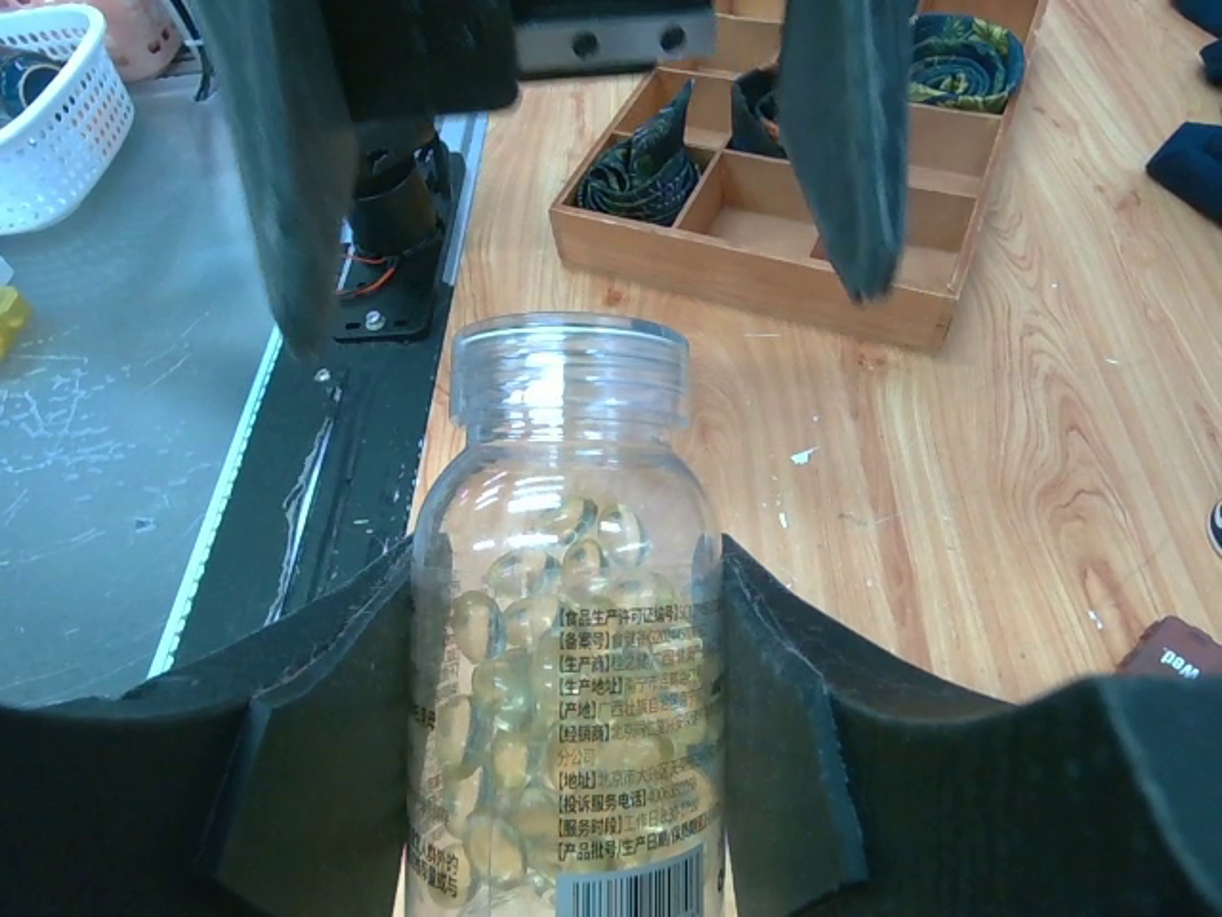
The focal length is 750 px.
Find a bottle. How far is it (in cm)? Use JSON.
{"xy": [566, 726], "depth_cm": 9.5}
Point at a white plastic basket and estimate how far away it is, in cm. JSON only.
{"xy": [65, 138], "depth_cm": 60.0}
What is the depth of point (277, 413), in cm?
48.2
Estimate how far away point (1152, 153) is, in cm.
51.8
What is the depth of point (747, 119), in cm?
49.1
